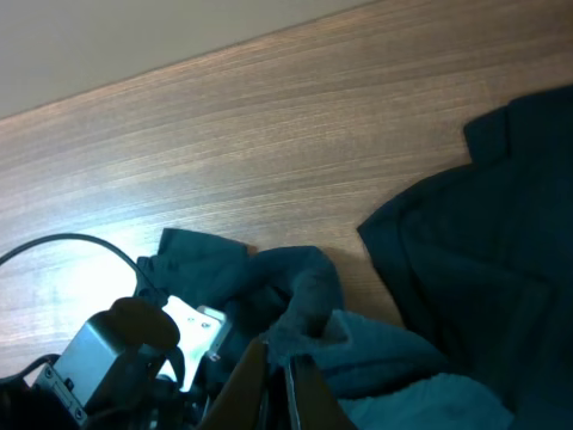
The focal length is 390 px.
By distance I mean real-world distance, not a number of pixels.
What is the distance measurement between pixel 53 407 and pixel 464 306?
0.372 m

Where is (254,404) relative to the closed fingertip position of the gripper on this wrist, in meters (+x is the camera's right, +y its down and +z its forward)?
(-0.002, -0.005, -0.034)

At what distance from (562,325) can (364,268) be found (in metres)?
0.198

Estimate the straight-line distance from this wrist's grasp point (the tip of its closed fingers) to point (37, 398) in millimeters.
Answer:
241

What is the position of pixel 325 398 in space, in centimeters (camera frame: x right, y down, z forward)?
(0.6, 3.0, 6.3)

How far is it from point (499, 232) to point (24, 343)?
2.074 ft

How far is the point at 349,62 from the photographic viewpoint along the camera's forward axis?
1.680 feet

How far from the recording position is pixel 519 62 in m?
0.459

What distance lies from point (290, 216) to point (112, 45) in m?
0.344

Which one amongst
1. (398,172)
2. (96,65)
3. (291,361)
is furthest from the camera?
(96,65)

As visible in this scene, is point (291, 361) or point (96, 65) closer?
point (291, 361)

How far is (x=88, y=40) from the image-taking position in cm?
50.8

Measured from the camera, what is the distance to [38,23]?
47.0 centimetres

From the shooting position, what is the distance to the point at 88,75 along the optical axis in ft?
1.898

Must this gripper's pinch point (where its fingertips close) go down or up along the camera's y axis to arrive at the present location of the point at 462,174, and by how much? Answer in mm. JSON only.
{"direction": "up", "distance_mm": 79}

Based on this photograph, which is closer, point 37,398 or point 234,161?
point 37,398

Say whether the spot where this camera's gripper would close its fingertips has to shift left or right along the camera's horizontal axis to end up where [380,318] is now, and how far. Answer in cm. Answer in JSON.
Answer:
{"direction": "right", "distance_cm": 10.7}

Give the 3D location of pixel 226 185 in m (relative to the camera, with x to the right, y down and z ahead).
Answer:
(-0.081, -0.039, 0.515)

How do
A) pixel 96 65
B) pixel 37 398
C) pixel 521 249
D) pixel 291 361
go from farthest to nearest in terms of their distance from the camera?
pixel 96 65 → pixel 521 249 → pixel 37 398 → pixel 291 361

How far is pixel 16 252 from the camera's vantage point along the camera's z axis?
0.575m

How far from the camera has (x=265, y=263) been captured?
45.8cm

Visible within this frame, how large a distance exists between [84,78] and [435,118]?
1.679 ft

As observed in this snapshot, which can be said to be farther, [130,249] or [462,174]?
[130,249]

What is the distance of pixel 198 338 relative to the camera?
14.17 inches

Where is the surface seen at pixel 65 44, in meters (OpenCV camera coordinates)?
(-0.300, -0.231, 0.511)

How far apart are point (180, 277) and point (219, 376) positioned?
0.170 metres

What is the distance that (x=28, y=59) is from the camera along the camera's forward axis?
0.525 meters
